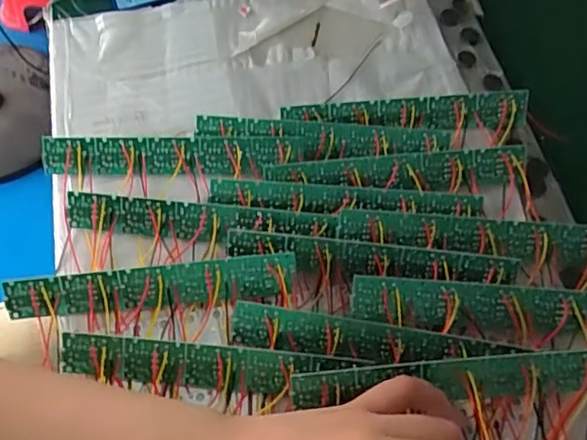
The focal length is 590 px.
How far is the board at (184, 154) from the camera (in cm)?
40.2
